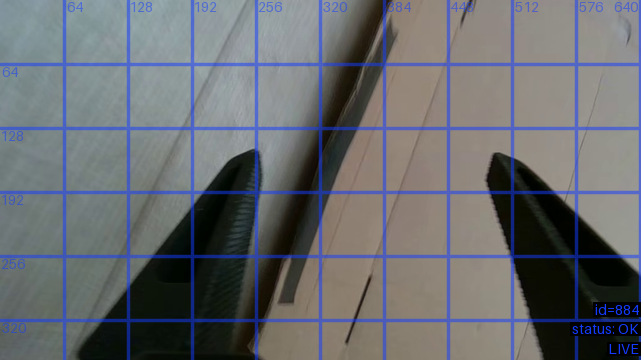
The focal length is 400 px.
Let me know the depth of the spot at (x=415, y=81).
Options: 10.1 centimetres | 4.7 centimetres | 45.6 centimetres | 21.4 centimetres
21.4 centimetres
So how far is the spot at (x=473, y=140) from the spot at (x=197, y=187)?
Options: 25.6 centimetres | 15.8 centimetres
15.8 centimetres
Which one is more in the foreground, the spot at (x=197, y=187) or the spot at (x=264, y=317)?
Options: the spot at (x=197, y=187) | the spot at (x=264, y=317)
the spot at (x=197, y=187)
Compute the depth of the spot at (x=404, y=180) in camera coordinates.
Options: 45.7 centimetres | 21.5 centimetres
21.5 centimetres
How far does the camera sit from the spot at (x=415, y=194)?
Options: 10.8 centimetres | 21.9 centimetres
21.9 centimetres
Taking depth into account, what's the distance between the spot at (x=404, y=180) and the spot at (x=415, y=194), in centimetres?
1.1 centimetres
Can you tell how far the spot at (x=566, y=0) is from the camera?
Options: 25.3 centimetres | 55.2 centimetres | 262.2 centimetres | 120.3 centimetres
25.3 centimetres
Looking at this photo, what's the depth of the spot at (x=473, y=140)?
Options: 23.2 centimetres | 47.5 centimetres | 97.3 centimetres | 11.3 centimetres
23.2 centimetres
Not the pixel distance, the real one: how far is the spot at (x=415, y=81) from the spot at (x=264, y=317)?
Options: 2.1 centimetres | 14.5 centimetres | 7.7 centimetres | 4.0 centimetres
14.5 centimetres
